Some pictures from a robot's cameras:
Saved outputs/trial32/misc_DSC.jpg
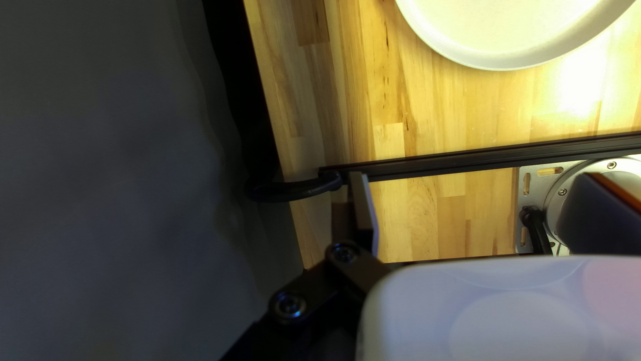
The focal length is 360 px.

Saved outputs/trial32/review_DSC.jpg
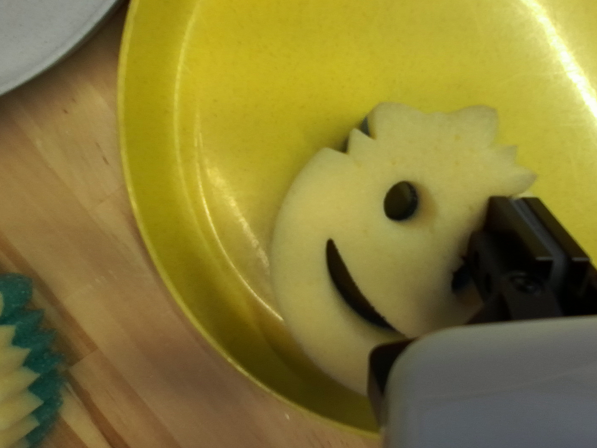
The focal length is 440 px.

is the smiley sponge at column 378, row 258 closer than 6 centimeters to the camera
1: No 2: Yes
1: No
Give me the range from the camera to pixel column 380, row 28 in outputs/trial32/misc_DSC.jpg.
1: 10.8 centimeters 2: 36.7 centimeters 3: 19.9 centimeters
2: 36.7 centimeters
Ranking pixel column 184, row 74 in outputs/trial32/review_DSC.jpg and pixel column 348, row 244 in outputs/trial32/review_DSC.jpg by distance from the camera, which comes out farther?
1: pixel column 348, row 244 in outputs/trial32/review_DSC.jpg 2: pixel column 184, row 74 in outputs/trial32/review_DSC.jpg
2: pixel column 184, row 74 in outputs/trial32/review_DSC.jpg
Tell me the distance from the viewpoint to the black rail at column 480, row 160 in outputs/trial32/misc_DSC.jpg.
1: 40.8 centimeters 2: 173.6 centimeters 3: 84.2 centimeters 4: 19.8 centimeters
1: 40.8 centimeters
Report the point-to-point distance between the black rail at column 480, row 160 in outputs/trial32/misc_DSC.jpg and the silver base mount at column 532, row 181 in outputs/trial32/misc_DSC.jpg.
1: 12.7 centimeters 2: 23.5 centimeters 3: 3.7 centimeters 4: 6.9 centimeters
4: 6.9 centimeters
